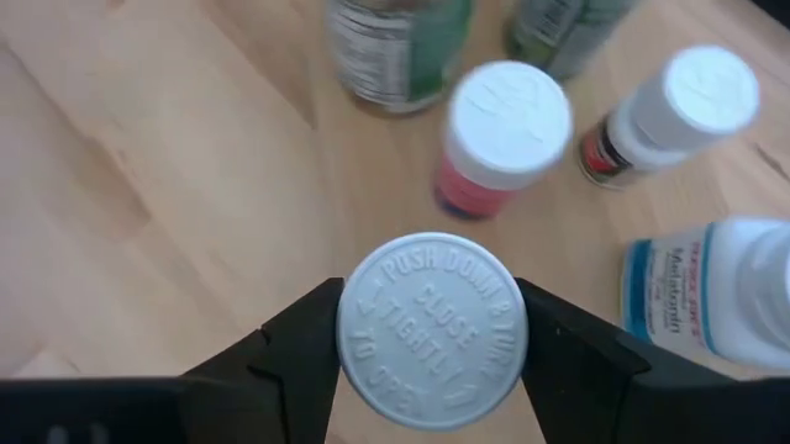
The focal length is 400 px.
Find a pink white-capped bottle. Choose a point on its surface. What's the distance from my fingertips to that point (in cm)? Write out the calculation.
Where the fingertips would meet: at (431, 293), depth ≈ 10.9 cm
Pink white-capped bottle: at (501, 139), depth ≈ 12.2 cm
Forward = object depth - fingertip depth = 12.2 - 10.9 = 1.3 cm
Right of the fingertips ≈ 2.3 cm
Down from the fingertips ≈ -4.5 cm
Total distance = √(forward² + right² + down²) = √(1.3² + 2.3² + (-4.5)²) = 5.2 cm
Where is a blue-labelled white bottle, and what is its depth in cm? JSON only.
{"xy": [715, 294], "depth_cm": 13.2}
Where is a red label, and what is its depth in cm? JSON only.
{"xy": [599, 153], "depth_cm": 18.5}
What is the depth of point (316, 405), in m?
0.08
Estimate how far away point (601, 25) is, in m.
0.18
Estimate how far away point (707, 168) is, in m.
0.20
